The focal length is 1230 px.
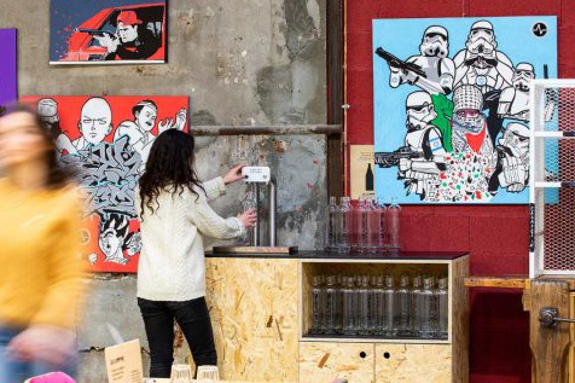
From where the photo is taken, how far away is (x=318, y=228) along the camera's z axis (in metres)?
7.59

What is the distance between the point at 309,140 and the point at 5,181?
3093 millimetres

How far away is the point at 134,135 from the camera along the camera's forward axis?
775 centimetres

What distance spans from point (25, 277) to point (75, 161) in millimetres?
3339

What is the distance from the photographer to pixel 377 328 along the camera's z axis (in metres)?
7.07

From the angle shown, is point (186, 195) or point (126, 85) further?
point (126, 85)

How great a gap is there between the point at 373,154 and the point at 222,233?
131 centimetres

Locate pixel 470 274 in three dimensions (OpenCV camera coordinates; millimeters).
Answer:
(1112, 507, 7474)

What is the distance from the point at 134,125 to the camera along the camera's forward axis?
305 inches

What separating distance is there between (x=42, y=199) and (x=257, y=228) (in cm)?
286

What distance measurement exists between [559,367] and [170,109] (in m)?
2.88

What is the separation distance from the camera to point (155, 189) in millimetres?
6564

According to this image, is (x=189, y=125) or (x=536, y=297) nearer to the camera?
(x=536, y=297)

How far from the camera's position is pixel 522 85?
292 inches

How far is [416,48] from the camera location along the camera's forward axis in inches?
295

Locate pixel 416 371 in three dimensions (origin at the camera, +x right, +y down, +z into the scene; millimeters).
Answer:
(711, 995, 6783)

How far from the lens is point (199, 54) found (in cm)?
771

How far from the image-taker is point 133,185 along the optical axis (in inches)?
306

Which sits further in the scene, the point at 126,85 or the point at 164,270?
the point at 126,85

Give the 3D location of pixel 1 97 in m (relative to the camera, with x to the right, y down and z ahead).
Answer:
(-1.86, -0.62, 7.98)

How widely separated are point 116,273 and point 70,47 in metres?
1.48
